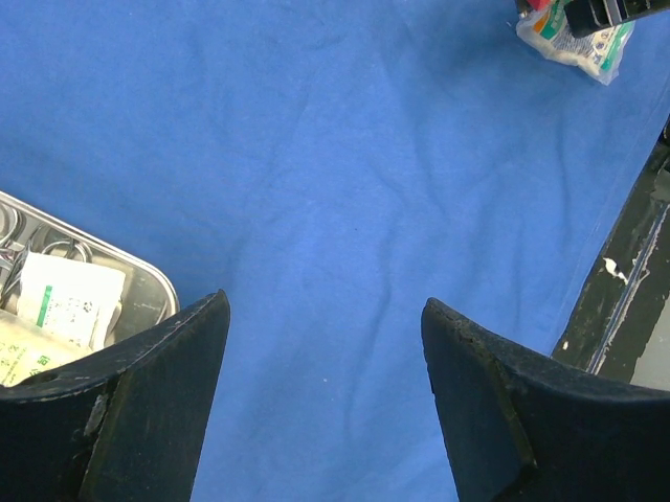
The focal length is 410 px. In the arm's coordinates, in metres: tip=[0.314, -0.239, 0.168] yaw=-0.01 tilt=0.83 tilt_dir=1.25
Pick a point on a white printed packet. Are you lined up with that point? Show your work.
White printed packet: at (597, 52)
Going straight down, the gripper lands at: (260, 263)
Gap right in the picture ≈ 0.269 m
Gap up in the picture ≈ 0.167 m
Picture right, in the arm's axes = (cos(yaw), sin(yaw)) = (cos(-0.01), sin(-0.01)) = (1.000, -0.010)
Picture up, in the arm's axes = (-sin(yaw), cos(yaw)) = (0.010, 1.000)
Move = gap right × picture right + gap up × picture up = 0.269 × (1.000, -0.010) + 0.167 × (0.010, 1.000) = (0.271, 0.164) m
Goal = tip + move = (0.314, -0.239) + (0.271, 0.164) = (0.585, -0.075) m
Distance to move = √(0.271² + 0.164²) = 0.317 m
Lined up (within 0.02 m)? 0.317 ≥ 0.02, so no
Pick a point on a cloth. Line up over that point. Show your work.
Cloth: at (340, 162)
Going straight down, the gripper lands at: (260, 263)
Gap right in the picture ≈ 0.058 m
Gap up in the picture ≈ 0.072 m
Picture right, in the arm's axes = (cos(yaw), sin(yaw)) = (cos(-0.01), sin(-0.01)) = (1.000, -0.010)
Picture up, in the arm's axes = (-sin(yaw), cos(yaw)) = (0.010, 1.000)
Move = gap right × picture right + gap up × picture up = 0.058 × (1.000, -0.010) + 0.072 × (0.010, 1.000) = (0.059, 0.071) m
Goal = tip + move = (0.314, -0.239) + (0.059, 0.071) = (0.373, -0.168) m
Distance to move = √(0.059² + 0.071²) = 0.092 m
Lined up to begin with (within 0.02 m)? 0.092 ≥ 0.02, so no
